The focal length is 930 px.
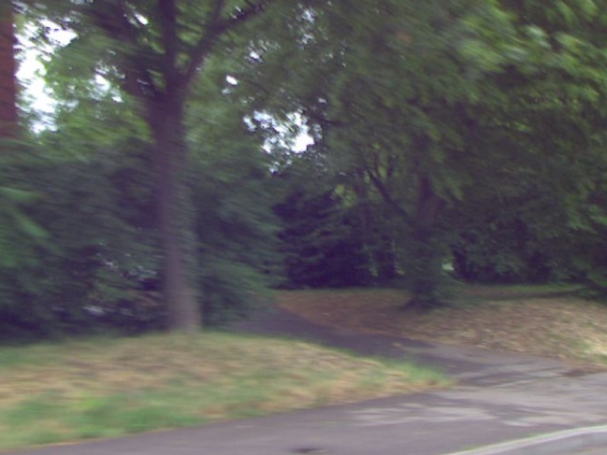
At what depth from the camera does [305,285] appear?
2877 cm

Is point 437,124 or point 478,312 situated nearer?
point 437,124

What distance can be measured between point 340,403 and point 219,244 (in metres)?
5.58

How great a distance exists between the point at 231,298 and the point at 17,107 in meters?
4.99

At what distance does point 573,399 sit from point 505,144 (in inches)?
441

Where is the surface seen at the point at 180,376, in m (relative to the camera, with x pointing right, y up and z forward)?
(-1.38, -1.61, 10.27)

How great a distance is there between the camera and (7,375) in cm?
953

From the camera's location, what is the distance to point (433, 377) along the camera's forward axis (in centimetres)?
1272

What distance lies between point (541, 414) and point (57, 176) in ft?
24.2

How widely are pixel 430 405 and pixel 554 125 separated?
46.3 ft

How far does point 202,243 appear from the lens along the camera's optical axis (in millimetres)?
14114

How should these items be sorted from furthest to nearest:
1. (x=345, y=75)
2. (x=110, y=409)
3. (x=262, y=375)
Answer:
(x=345, y=75) → (x=262, y=375) → (x=110, y=409)

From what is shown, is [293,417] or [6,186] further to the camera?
[6,186]

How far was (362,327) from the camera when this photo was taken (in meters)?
19.5

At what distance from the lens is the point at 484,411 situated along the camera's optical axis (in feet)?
32.1

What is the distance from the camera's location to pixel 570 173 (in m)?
20.2

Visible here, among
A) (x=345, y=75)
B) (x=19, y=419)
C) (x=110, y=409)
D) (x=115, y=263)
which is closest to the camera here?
(x=19, y=419)

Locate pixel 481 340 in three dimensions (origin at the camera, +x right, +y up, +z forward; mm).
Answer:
(3289, -2070, 17870)

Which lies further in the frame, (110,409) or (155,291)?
(155,291)

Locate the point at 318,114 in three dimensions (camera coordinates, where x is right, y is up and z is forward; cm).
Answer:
(28, 235, 2041)

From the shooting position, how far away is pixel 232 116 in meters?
19.2

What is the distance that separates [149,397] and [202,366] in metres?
1.59

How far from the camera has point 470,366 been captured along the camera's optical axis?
14.9 meters
